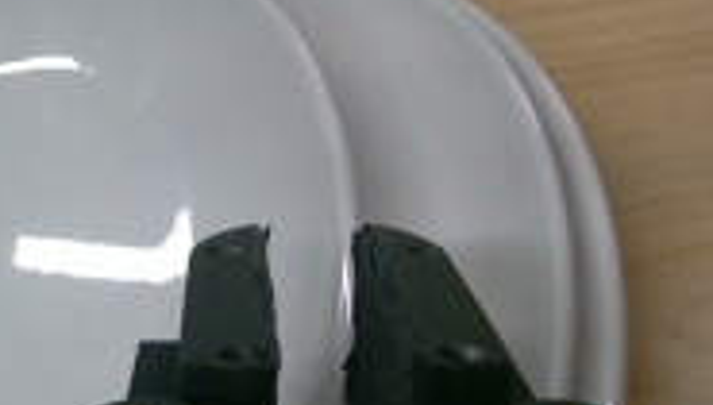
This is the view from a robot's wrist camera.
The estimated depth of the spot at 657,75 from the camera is 0.15 meters.
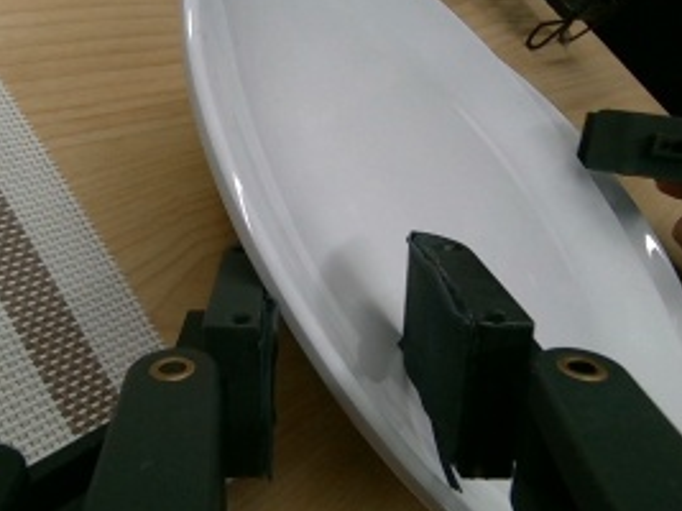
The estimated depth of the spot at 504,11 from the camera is 0.38 meters.
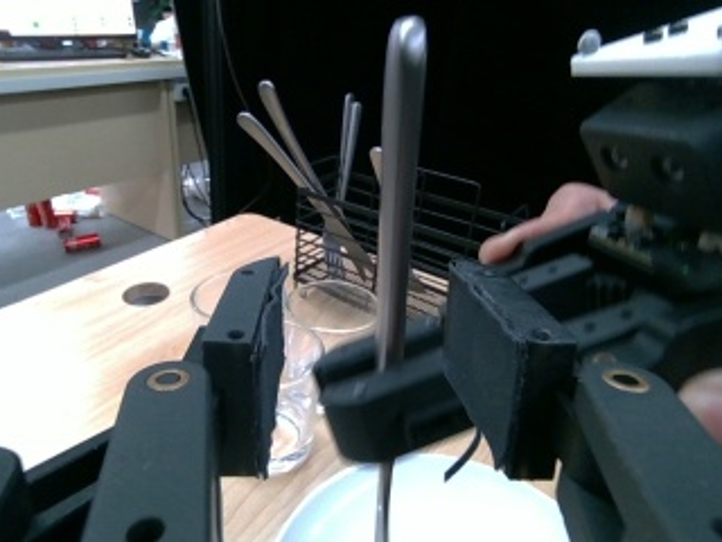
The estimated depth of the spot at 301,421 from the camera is 0.33 meters.
